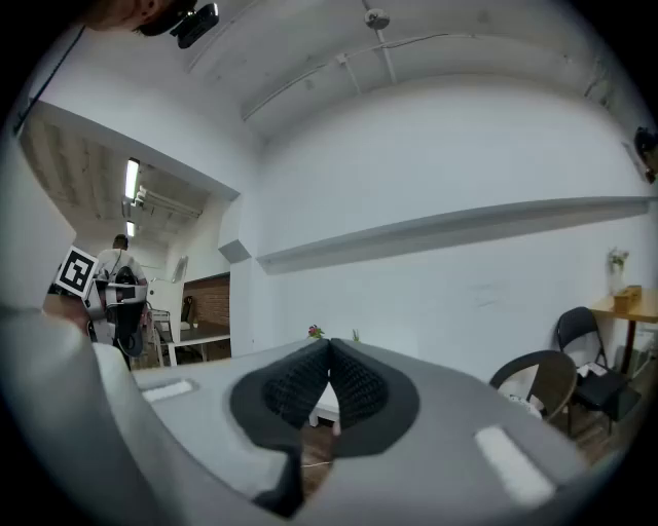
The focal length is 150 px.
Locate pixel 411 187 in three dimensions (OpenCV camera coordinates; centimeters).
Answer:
(48.6, -44.3, 81.6)

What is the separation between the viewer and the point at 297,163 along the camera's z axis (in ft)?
4.391

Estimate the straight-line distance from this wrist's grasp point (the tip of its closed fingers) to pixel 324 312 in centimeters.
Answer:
106.2

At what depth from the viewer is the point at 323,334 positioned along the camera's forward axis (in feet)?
3.366

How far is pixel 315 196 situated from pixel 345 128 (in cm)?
75.3

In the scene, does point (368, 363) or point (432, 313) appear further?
point (432, 313)

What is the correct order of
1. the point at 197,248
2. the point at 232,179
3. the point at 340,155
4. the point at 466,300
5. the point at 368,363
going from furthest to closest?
the point at 197,248 → the point at 232,179 → the point at 340,155 → the point at 466,300 → the point at 368,363

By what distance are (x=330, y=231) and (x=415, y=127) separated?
1032mm

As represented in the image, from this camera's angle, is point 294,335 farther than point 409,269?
Yes

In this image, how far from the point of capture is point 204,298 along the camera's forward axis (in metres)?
2.208

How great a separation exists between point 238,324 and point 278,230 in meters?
0.962

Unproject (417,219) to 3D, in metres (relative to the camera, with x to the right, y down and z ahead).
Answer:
(0.490, -0.236, 0.789)

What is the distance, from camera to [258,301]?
1.307 metres

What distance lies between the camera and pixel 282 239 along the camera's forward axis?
3.988 feet

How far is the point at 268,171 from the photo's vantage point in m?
1.555

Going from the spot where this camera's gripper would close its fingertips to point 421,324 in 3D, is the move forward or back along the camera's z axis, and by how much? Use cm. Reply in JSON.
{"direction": "forward", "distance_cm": 70.9}

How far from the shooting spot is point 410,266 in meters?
0.904

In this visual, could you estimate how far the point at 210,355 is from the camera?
1915 millimetres

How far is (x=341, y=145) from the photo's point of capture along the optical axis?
1.134 meters

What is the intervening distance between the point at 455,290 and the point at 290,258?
125.9cm

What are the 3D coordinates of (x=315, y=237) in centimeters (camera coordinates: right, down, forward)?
(-10.6, -16.4, 106.6)

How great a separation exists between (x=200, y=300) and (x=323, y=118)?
3.323 m

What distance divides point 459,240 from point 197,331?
263.9 centimetres

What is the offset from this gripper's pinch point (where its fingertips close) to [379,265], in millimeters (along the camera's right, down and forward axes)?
(332, -25, 888)

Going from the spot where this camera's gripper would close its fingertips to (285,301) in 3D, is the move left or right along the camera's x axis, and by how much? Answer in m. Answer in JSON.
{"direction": "left", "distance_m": 0.386}

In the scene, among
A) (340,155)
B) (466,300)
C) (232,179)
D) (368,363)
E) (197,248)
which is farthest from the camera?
(197,248)

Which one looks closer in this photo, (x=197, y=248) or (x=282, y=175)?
(x=282, y=175)
